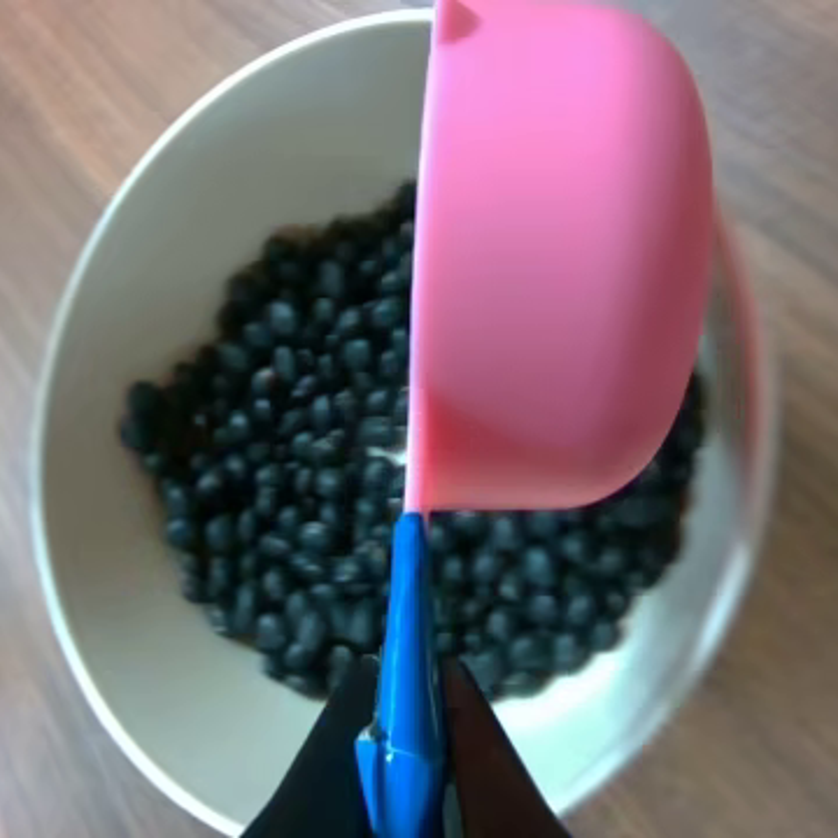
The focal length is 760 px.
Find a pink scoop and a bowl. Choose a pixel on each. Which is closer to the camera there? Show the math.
Pink scoop: pixel (566, 175), depth: about 9.2 cm
Bowl: pixel (292, 150), depth: about 20.0 cm
Depths: 9.2 < 20.0
Answer: pink scoop
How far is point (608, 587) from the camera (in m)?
0.169
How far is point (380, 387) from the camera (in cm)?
21.0
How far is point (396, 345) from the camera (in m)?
0.204
